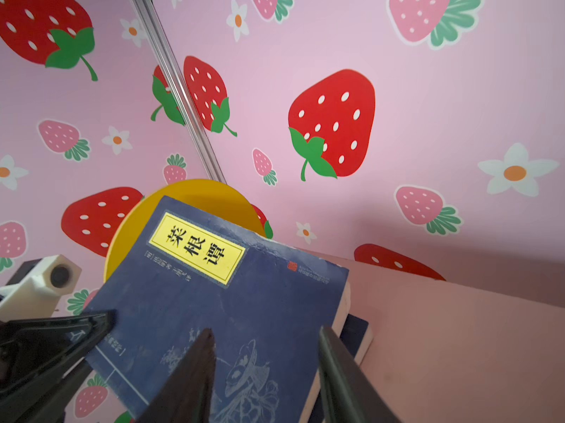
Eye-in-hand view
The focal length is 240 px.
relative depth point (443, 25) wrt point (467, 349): 12 cm.
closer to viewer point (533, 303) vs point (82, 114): Point (533, 303).
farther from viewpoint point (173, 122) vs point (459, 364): Point (173, 122).
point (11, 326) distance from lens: 16 cm.
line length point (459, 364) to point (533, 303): 7 cm.
